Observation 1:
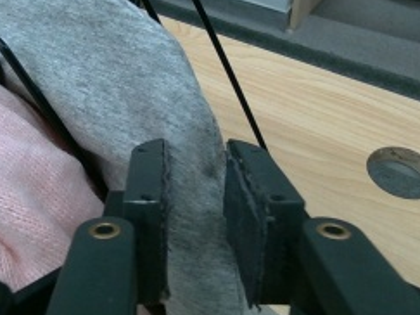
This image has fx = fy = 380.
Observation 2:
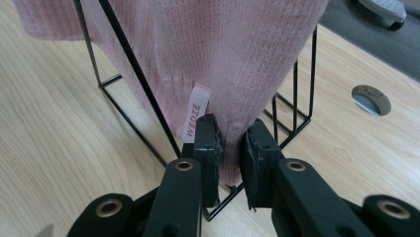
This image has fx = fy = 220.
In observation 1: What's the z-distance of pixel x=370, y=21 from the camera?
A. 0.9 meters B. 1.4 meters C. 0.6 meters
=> B
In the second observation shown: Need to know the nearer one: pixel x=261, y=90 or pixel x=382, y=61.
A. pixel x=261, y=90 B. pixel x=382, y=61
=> A
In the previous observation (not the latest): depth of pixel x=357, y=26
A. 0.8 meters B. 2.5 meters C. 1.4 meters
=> C
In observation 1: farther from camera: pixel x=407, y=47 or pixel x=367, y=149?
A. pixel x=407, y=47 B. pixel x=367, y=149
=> A
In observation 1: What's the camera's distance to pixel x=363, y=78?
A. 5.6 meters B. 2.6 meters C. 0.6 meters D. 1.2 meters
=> D
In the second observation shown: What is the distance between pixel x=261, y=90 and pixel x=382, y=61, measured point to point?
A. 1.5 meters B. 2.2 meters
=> A
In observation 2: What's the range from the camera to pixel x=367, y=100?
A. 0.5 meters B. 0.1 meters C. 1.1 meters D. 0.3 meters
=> D
